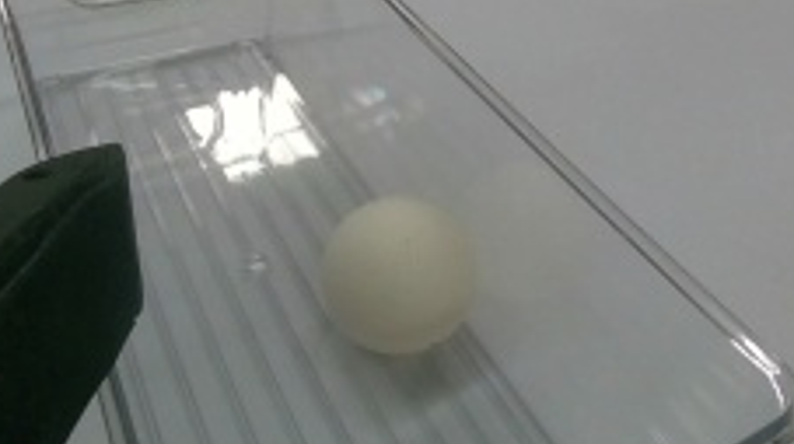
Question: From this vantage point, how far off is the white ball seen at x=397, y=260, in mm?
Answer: ~185mm

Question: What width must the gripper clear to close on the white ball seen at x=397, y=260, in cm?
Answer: ~3.8cm

